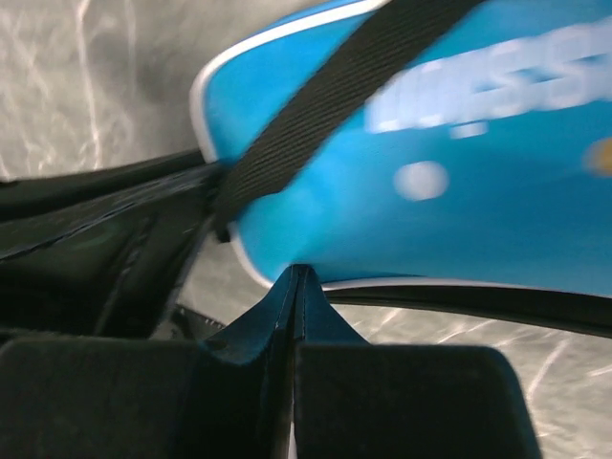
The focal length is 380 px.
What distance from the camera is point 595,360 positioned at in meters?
0.163

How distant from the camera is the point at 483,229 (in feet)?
0.388

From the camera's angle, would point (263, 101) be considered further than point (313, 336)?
Yes

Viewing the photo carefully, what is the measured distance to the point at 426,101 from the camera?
104mm

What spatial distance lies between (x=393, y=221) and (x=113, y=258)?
0.337 ft

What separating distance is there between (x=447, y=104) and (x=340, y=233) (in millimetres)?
53

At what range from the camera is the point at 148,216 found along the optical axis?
139 millimetres

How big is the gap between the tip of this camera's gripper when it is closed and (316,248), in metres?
0.017

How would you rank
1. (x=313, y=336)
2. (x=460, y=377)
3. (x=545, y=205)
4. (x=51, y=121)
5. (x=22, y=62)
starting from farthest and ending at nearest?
1. (x=51, y=121)
2. (x=22, y=62)
3. (x=545, y=205)
4. (x=313, y=336)
5. (x=460, y=377)

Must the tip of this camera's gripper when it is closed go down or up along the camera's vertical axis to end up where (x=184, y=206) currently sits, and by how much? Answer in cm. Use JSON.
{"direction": "up", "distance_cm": 2.7}

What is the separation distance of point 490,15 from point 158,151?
16.9cm

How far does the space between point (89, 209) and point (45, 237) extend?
15mm

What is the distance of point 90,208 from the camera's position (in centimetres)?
12.7

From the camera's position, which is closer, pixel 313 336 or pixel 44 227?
pixel 313 336

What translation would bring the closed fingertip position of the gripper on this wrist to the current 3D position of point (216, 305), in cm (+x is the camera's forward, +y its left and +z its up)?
(13.8, 6.9, -4.1)

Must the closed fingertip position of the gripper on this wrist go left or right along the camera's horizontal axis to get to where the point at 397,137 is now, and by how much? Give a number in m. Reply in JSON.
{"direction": "right", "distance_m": 0.030}

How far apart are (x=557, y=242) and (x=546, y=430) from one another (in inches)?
6.18

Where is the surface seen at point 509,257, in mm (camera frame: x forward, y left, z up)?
(121, -64, -10)

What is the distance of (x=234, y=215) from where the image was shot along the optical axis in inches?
5.62

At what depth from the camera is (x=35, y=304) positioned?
0.128 m

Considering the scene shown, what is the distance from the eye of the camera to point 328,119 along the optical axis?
0.112 metres

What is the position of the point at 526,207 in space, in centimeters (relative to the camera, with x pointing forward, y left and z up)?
(11.1, -6.3, 0.6)

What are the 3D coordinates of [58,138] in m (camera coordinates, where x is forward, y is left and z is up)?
(0.237, 0.162, 0.057)

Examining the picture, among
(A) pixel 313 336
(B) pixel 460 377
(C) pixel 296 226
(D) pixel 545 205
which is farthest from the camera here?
(C) pixel 296 226

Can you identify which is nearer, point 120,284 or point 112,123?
point 120,284

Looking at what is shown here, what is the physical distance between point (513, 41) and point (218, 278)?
0.724 feet

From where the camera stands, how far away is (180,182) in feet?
0.458
